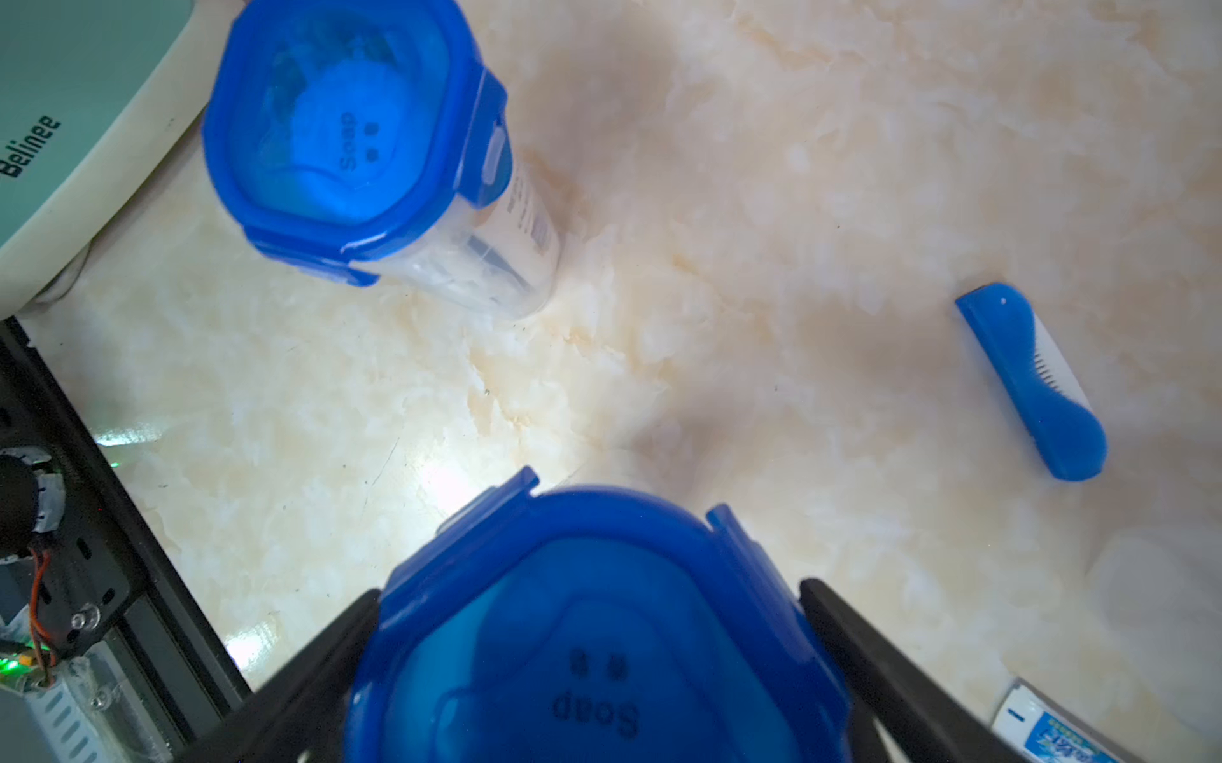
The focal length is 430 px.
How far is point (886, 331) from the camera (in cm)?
23.3
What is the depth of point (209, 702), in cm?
27.0
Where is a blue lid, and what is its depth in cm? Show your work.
Pixel: (524, 671)
Endpoints: (380, 615), (801, 615)
Span in the image = 801 - 380 = 421 px
Physical span ≈ 7.4 cm
Distance from the camera = focal length × physical span / span in the image = 430 × 7.4 / 421 = 7.6 cm
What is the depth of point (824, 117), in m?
0.245
